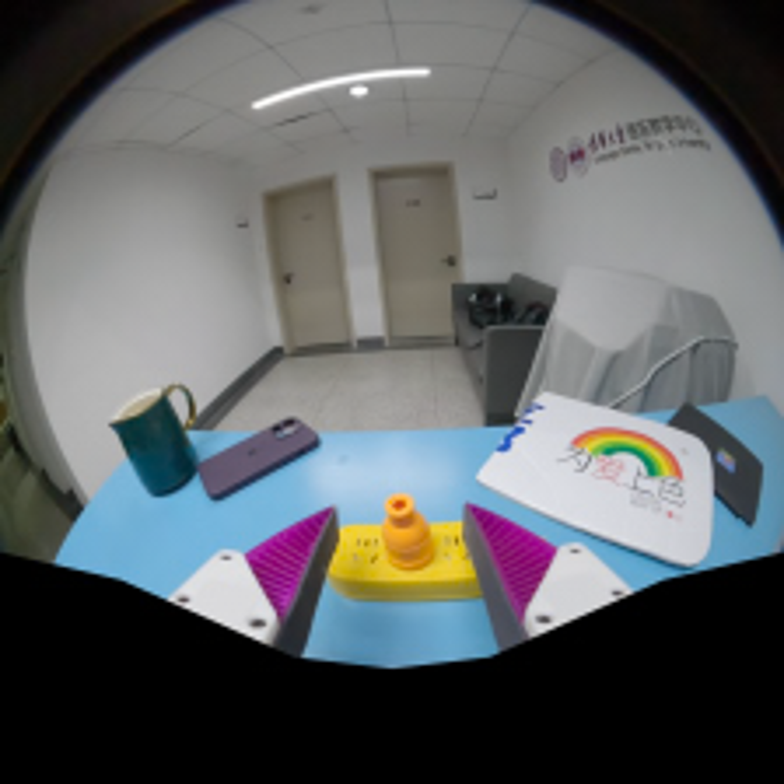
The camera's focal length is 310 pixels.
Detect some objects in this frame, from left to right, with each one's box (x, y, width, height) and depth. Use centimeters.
1. green ceramic mug: [108, 385, 88, 112], 28.0 cm
2. purple smartphone: [200, 416, 118, 84], 38.0 cm
3. beige door: [266, 182, 84, 168], 320.3 cm
4. yellow power strip: [329, 522, 151, 80], 18.7 cm
5. beige door: [374, 168, 88, 172], 310.2 cm
6. orange plastic bottle: [382, 494, 52, 76], 17.2 cm
7. gray sofa: [452, 273, 104, 151], 150.7 cm
8. black bag: [469, 287, 45, 42], 231.5 cm
9. black bag: [514, 301, 36, 25], 176.2 cm

